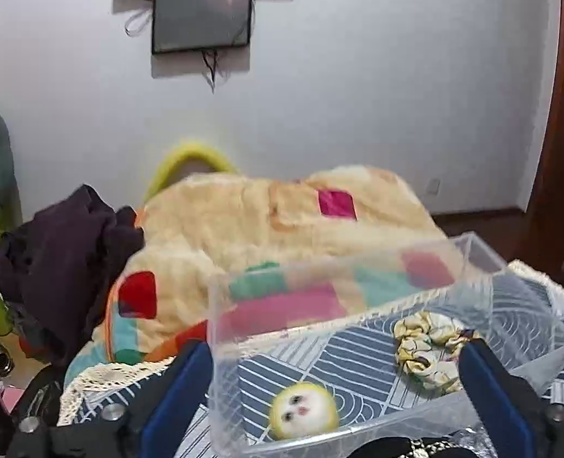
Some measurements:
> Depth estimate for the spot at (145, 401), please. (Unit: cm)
The spot at (145, 401) sits about 7.8 cm away.
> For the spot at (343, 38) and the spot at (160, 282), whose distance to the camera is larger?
My answer is the spot at (343, 38).
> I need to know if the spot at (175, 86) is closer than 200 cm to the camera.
yep
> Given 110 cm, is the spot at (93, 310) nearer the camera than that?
yep
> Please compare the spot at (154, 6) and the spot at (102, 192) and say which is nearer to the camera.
Looks like the spot at (154, 6).
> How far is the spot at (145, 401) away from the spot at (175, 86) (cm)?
It comes to 141.7 cm.
